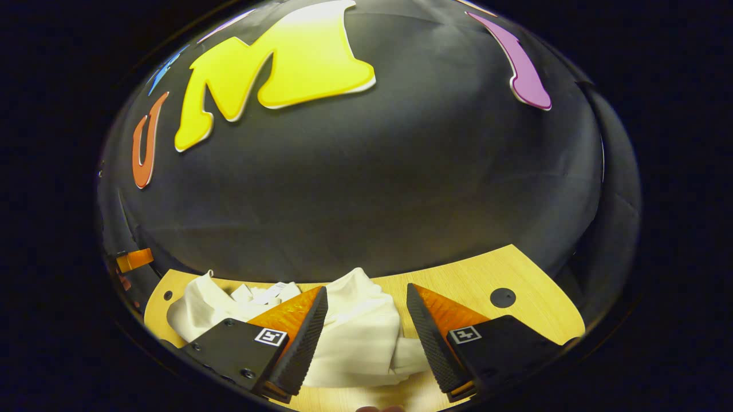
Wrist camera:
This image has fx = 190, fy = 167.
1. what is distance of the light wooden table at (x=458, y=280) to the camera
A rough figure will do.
12 in, roughly.
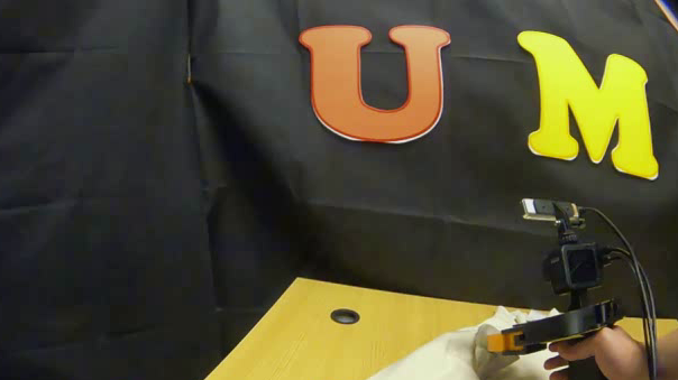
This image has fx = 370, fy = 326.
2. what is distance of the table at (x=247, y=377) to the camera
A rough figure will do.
15 in, roughly.
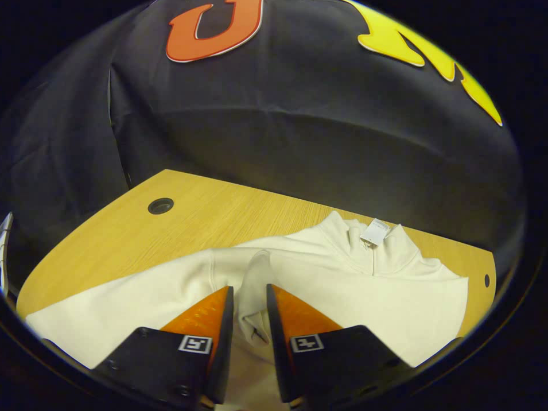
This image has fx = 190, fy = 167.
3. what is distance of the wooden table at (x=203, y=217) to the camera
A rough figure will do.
12 in, roughly.
